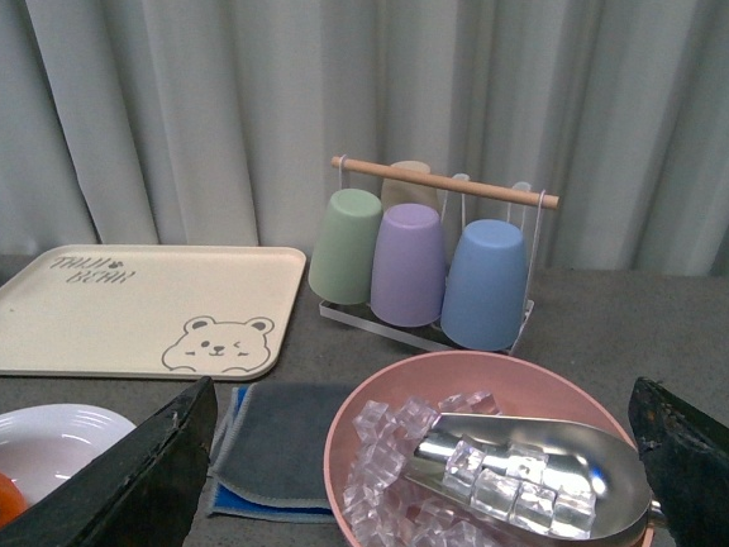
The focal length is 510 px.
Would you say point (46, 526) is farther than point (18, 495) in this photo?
No

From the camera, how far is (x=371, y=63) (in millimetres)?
607

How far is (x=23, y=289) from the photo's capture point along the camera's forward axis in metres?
0.668

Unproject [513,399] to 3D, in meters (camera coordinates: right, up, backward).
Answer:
(0.117, -0.099, -0.394)

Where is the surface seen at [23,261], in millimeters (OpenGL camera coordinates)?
(-505, 18, -746)

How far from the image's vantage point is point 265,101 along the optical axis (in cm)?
63.2

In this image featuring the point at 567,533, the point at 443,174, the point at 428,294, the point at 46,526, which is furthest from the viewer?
the point at 443,174

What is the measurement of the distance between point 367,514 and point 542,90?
1.687ft

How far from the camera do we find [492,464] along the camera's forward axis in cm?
32.4

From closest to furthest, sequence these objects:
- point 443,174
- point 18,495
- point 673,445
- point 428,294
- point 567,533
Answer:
1. point 673,445
2. point 567,533
3. point 18,495
4. point 428,294
5. point 443,174

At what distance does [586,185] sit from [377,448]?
0.513 metres

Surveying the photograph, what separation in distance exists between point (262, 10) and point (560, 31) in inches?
13.32

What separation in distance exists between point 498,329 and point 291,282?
1.018 ft

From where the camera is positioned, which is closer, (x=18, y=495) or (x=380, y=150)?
(x=18, y=495)

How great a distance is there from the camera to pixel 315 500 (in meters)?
0.378

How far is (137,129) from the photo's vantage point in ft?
2.189

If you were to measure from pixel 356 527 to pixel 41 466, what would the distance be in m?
0.283

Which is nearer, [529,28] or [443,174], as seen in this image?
[529,28]

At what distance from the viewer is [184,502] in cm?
8.6

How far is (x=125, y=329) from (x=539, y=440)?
0.477 metres

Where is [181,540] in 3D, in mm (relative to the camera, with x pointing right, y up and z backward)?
(-32, -46, -86)

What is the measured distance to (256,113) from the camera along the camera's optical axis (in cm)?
64.5

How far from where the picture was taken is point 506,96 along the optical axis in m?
0.635
